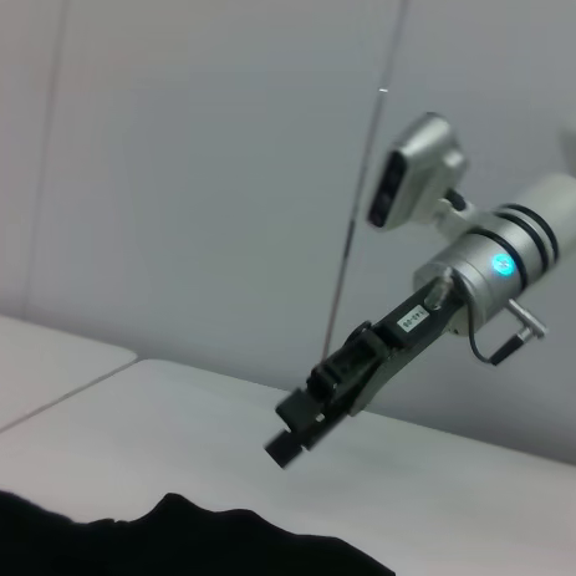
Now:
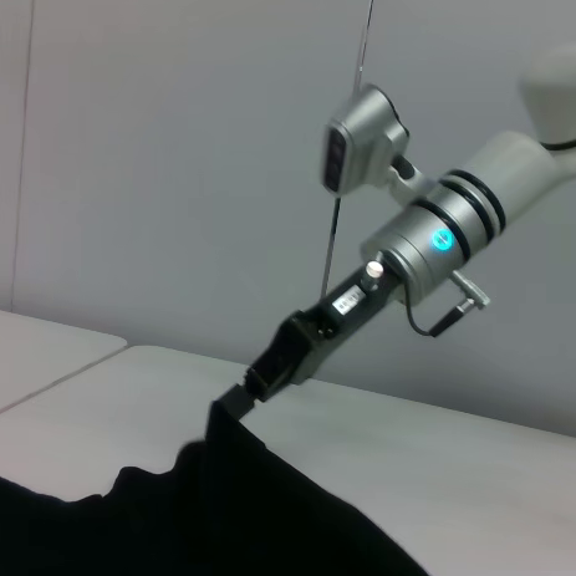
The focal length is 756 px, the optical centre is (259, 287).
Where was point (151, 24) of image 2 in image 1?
[174, 42]
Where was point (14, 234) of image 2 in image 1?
[29, 244]
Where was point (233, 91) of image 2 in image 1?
[252, 112]
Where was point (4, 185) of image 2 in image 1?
[21, 195]
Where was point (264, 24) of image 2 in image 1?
[286, 47]
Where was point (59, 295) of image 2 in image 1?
[71, 306]
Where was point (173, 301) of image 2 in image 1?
[184, 316]
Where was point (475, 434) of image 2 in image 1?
[482, 463]
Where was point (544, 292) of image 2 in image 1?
[554, 324]
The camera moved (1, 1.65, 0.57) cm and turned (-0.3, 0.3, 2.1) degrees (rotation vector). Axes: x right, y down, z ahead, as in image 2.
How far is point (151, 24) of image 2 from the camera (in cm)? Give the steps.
In image 1: (174, 42)
Lens distortion: small
With the camera's turn undone = (174, 42) rotated by (0.3, -0.3, -2.1) degrees = (161, 41)
Shift in y = 41 − 24 = 17 px
Pixels from centre = 41 − 287 = -246 px
Depth = (focal length × move down − pixels from centre × move ahead) ÷ shift = (756 × 1.65 − (-246) × 0.57) ÷ 17 = (1247.4 − (-140.22)) ÷ 17 = 1387.62 ÷ 17 = 81.6 cm
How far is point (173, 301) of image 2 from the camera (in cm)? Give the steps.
In image 1: (184, 316)
Lens distortion: small
With the camera's turn undone = (184, 316) rotated by (0.3, -0.3, -2.1) degrees = (181, 315)
Shift in y = 315 − 301 = 14 px
Pixels from centre = 315 − 287 = 28 px
Depth = (focal length × move down − pixels from centre × move ahead) ÷ shift = (756 × 1.65 − 28 × 0.57) ÷ 14 = (1247.4 − 15.96) ÷ 14 = 1231.44 ÷ 14 = 88.0 cm
